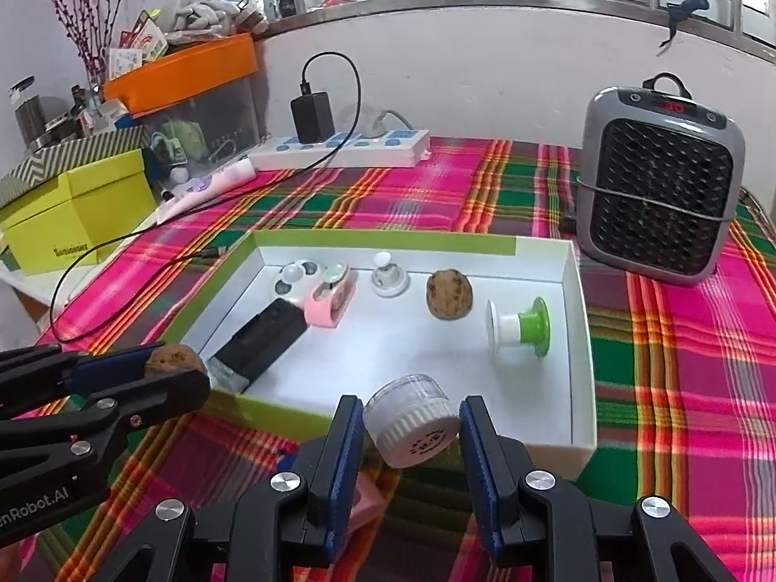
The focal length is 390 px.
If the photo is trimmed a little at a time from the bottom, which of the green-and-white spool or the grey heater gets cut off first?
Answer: the green-and-white spool
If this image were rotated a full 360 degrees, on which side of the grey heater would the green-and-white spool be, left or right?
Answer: left
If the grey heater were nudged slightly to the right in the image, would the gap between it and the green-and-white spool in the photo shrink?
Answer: no
